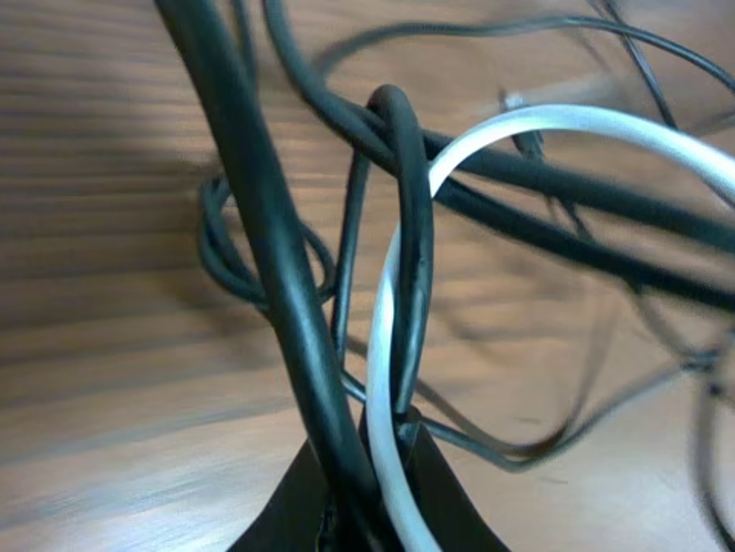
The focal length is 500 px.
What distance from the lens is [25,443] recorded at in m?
0.127

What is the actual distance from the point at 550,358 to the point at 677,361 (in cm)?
12.0

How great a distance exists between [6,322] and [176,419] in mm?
51

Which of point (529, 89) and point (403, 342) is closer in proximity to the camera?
point (403, 342)

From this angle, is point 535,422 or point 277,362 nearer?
point 277,362

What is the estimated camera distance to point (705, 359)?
31.8 centimetres

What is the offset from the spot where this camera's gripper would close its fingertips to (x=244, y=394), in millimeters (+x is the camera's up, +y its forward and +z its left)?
(-4, 63, 40)

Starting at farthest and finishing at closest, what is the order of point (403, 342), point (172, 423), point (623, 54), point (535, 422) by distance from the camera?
point (623, 54)
point (535, 422)
point (172, 423)
point (403, 342)

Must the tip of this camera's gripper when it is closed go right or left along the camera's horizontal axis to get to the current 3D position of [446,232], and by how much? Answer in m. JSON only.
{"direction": "right", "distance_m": 0.033}

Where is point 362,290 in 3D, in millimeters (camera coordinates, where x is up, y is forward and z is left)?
(-5, 186, 2)

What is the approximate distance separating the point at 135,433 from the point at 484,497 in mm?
138

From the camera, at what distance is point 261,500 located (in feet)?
0.511

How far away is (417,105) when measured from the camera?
0.709ft

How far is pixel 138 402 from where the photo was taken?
0.465 feet

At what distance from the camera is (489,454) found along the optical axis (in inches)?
8.19

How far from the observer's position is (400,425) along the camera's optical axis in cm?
8.5

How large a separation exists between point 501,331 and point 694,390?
6.80 inches

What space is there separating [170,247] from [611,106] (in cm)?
27.4

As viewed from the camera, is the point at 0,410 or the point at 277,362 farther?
the point at 277,362

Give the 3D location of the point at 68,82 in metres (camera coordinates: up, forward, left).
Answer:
(0.056, 0.145, 0.087)

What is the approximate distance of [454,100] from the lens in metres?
0.229

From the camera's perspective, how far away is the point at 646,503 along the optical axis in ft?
0.858

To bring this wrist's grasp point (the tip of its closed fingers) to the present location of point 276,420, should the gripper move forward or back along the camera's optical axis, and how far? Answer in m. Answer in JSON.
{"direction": "forward", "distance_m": 0.067}

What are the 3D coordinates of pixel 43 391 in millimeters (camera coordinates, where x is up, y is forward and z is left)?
(-30, 131, 85)

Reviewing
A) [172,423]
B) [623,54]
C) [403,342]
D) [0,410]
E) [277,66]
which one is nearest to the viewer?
[403,342]

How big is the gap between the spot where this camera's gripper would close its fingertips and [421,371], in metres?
0.103

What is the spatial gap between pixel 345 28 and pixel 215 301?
0.123 m
